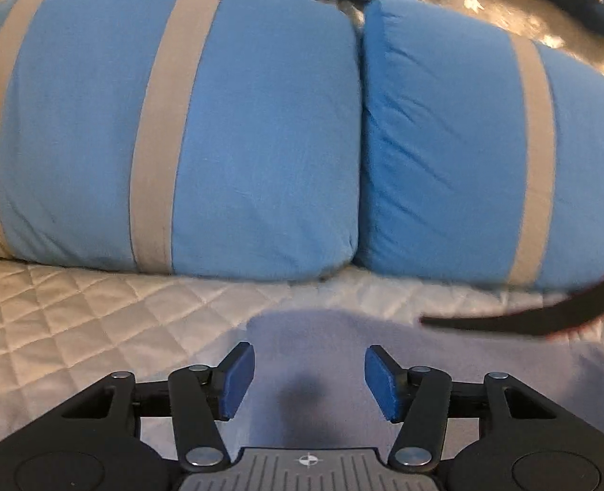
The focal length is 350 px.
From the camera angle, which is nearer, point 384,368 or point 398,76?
point 384,368

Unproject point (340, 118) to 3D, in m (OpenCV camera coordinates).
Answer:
(0.038, -0.128, 0.340)

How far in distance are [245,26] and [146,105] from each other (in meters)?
0.13

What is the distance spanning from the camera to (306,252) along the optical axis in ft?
1.12

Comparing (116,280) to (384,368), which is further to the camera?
(116,280)

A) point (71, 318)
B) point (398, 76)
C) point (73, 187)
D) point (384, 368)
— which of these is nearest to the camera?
point (384, 368)

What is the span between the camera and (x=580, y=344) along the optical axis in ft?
0.91

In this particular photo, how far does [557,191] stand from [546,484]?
406 millimetres

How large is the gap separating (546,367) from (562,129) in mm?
280

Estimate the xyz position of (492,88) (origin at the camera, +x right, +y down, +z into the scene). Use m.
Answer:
(0.209, -0.178, 0.323)

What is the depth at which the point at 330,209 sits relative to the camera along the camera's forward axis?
0.34 meters

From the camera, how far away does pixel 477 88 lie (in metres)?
0.32

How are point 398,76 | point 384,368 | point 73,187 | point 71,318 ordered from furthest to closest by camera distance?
point 398,76 → point 73,187 → point 71,318 → point 384,368

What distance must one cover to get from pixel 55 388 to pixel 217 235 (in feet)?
0.66

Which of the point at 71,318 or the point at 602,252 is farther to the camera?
the point at 602,252

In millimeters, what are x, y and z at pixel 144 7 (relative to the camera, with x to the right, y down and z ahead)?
(-164, -253, 282)

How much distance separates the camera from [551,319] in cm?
30.3

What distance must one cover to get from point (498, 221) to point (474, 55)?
19.1 cm

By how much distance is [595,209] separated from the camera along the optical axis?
13.32 inches

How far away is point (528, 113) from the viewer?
32.4 centimetres

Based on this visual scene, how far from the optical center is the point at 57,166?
11.15 inches

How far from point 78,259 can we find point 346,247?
11.39 inches

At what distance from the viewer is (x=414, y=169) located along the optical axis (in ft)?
1.12
